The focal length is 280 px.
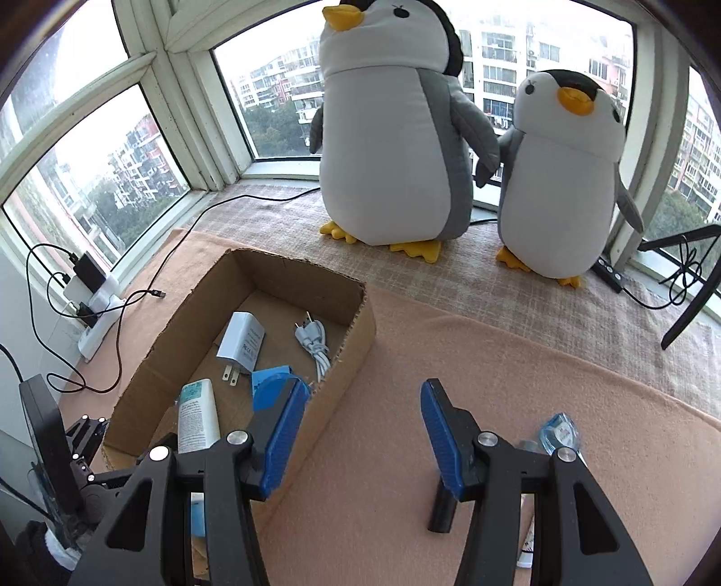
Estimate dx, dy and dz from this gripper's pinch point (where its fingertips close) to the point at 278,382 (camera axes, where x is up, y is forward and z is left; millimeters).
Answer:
(-17, 75, 66)

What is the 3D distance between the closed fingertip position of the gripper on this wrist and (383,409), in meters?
0.090

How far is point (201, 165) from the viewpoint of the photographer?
0.450 metres

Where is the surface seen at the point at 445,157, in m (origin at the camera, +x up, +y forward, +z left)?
(0.141, 0.215, -0.076)

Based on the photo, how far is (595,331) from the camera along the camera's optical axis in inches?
8.17

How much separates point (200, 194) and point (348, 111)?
0.451 meters

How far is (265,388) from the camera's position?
20.2cm

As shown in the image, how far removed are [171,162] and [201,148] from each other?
0.081 meters

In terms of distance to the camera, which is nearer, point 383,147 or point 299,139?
point 383,147

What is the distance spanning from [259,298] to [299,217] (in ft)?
0.501

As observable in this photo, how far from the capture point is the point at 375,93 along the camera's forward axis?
0.181 m

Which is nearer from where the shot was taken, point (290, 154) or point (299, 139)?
point (299, 139)

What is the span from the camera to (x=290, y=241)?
35.1 cm

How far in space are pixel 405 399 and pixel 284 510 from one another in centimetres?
13.4

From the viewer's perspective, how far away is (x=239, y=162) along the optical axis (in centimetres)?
47.9

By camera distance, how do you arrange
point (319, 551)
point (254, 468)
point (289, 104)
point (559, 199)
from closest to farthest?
point (254, 468) → point (319, 551) → point (559, 199) → point (289, 104)

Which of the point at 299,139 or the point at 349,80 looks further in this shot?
the point at 299,139

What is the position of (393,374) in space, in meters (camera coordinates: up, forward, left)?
(-0.050, 0.225, -0.026)

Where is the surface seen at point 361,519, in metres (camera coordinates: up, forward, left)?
(-0.150, 0.162, 0.001)

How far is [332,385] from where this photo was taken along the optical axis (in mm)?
178

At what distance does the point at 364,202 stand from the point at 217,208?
356mm

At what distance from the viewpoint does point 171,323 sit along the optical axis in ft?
0.721

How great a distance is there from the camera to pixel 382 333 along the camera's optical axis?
24.8 centimetres

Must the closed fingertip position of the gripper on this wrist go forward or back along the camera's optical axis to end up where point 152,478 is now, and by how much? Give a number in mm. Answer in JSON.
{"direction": "back", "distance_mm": 78}

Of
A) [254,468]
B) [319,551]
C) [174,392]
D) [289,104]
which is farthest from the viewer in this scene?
[289,104]

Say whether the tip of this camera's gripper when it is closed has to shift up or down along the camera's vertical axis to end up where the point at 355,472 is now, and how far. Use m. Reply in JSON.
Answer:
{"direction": "down", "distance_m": 0.082}
